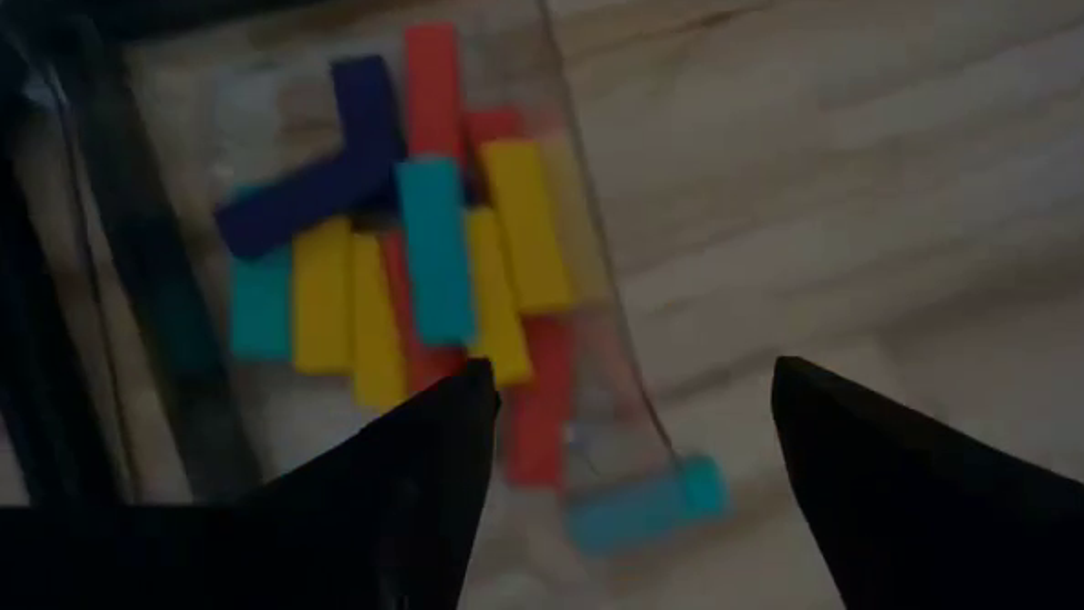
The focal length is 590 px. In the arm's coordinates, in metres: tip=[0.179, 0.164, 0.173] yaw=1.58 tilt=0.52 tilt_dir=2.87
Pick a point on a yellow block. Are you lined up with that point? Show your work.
Yellow block: at (513, 371)
Spot straight below the gripper: (556, 381)
Offset right in the image ~ -0.020 m
Offset up in the image ~ 0.004 m
Image right, in the arm's axes = (cos(yaw), sin(yaw)) = (cos(1.58), sin(1.58)) = (-0.009, 1.000)
Image up, in the arm's axes = (-sin(yaw), cos(yaw)) = (-1.000, -0.009)
Move = offset right * image right + offset up * image up = -0.020 * (-0.009, 1.000) + 0.004 * (-1.000, -0.009) = (-0.004, -0.020) m
New position = tip + move = (0.179, 0.164) + (-0.004, -0.020) = (0.175, 0.144) m
Distance to move = sqrt((-0.004)**2 + (-0.020)**2) = 0.02040 m
Lined up (within 0.02 m)? 0.02040 >= 0.02, so no
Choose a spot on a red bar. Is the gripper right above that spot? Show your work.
Red bar: at (431, 362)
Spot straight below the gripper: (556, 381)
Offset right in the image ~ -0.055 m
Offset up in the image ~ 0.009 m
Image right, in the arm's axes = (cos(yaw), sin(yaw)) = (cos(1.58), sin(1.58)) = (-0.009, 1.000)
Image up, in the arm's axes = (-sin(yaw), cos(yaw)) = (-1.000, -0.009)
Move = offset right * image right + offset up * image up = -0.055 * (-0.009, 1.000) + 0.009 * (-1.000, -0.009) = (-0.009, -0.055) m
New position = tip + move = (0.179, 0.164) + (-0.009, -0.055) = (0.170, 0.109) m
Distance to move = sqrt((-0.009)**2 + (-0.055)**2) = 0.056 m
Lined up (within 0.02 m)? 0.056 >= 0.02, so no
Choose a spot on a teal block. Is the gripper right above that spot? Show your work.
Teal block: at (427, 178)
Spot straight below the gripper: (556, 381)
Offset right in the image ~ -0.057 m
Offset up in the image ~ 0.084 m
Image right, in the arm's axes = (cos(yaw), sin(yaw)) = (cos(1.58), sin(1.58)) = (-0.009, 1.000)
Image up, in the arm's axes = (-sin(yaw), cos(yaw)) = (-1.000, -0.009)
Move = offset right * image right + offset up * image up = -0.057 * (-0.009, 1.000) + 0.084 * (-1.000, -0.009) = (-0.083, -0.058) m
New position = tip + move = (0.179, 0.164) + (-0.083, -0.058) = (0.096, 0.106) m
Distance to move = sqrt((-0.083)**2 + (-0.058)**2) = 0.101 m
Lined up (within 0.02 m)? 0.101 >= 0.02, so no
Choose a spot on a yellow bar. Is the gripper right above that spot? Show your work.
Yellow bar: at (322, 353)
Spot straight below the gripper: (556, 381)
Offset right in the image ~ -0.102 m
Offset up in the image ~ 0.012 m
Image right, in the arm's axes = (cos(yaw), sin(yaw)) = (cos(1.58), sin(1.58)) = (-0.009, 1.000)
Image up, in the arm's axes = (-sin(yaw), cos(yaw)) = (-1.000, -0.009)
Move = offset right * image right + offset up * image up = -0.102 * (-0.009, 1.000) + 0.012 * (-1.000, -0.009) = (-0.011, -0.102) m
New position = tip + move = (0.179, 0.164) + (-0.011, -0.102) = (0.168, 0.062) m
Distance to move = sqrt((-0.011)**2 + (-0.102)**2) = 0.103 m
Lined up (within 0.02 m)? 0.103 >= 0.02, so no
